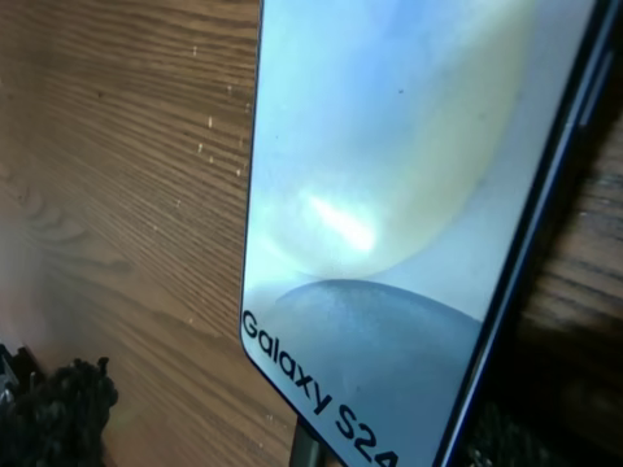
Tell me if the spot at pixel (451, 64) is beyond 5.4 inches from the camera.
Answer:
no
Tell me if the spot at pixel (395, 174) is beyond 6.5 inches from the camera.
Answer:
no
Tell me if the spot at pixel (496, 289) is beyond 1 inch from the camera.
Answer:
yes
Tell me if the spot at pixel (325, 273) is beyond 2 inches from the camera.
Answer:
yes
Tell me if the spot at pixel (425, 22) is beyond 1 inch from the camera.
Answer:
yes
